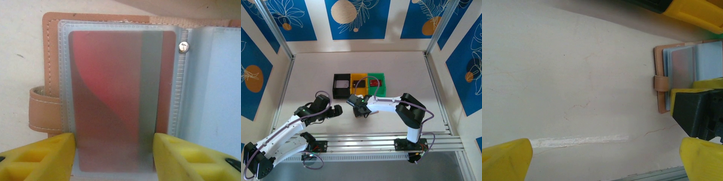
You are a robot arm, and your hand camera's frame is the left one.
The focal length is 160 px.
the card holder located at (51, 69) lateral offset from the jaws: left by 4 cm
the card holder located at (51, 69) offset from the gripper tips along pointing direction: 2 cm
